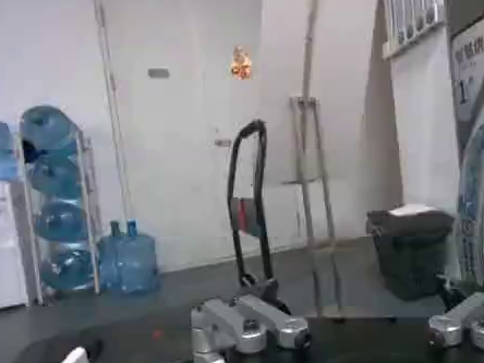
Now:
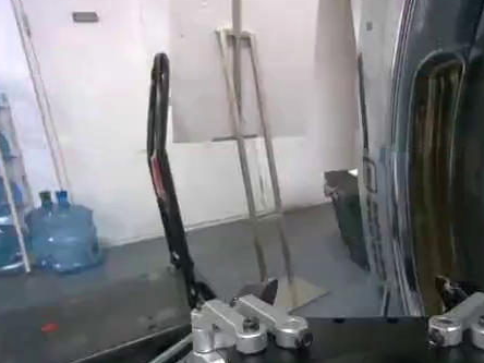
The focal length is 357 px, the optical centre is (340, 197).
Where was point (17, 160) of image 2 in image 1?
[94, 193]
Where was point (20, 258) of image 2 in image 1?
[91, 280]
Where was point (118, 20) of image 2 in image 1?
[186, 76]
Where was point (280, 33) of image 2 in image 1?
[338, 98]
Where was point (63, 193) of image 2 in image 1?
[132, 223]
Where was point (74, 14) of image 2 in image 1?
[150, 71]
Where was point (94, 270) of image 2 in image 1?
[154, 293]
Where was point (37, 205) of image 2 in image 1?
[107, 233]
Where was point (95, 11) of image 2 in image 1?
[166, 68]
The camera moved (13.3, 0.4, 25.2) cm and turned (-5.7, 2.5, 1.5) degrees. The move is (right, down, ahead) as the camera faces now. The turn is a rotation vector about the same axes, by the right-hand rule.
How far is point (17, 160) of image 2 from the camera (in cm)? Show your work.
In image 1: (94, 193)
Lens distortion: too large to triangulate
Depth ≈ 221.0 cm
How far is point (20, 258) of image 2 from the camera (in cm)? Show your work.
In image 1: (91, 280)
Lens distortion: too large to triangulate
Depth ≈ 205.1 cm
